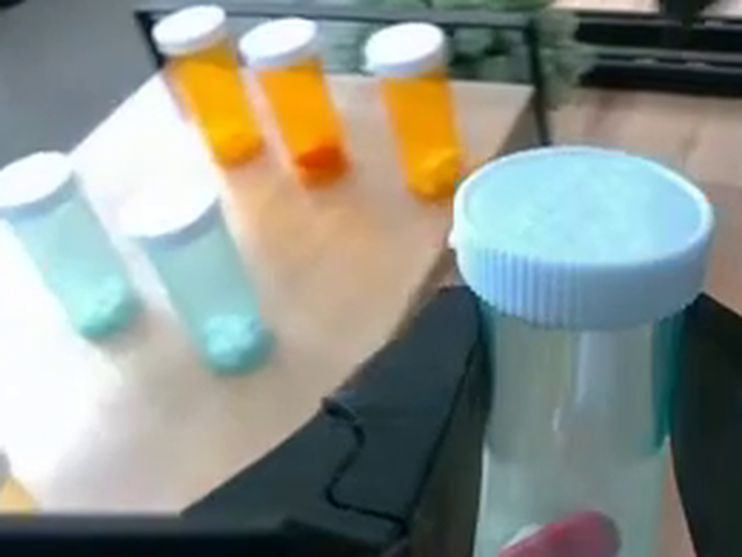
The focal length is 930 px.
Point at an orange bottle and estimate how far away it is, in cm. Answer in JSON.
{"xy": [281, 49], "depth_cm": 33.0}
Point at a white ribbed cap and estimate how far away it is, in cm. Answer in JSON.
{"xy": [586, 224], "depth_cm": 9.7}
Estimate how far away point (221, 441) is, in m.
0.271
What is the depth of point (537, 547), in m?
0.105
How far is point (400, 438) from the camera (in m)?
0.069
